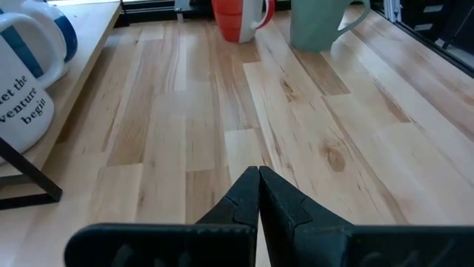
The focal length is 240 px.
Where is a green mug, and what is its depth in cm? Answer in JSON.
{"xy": [316, 14], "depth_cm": 35.2}
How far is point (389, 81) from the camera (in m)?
0.337
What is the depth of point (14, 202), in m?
0.219
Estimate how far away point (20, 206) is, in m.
0.217
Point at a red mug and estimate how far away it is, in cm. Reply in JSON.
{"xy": [238, 13], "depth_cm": 37.7}
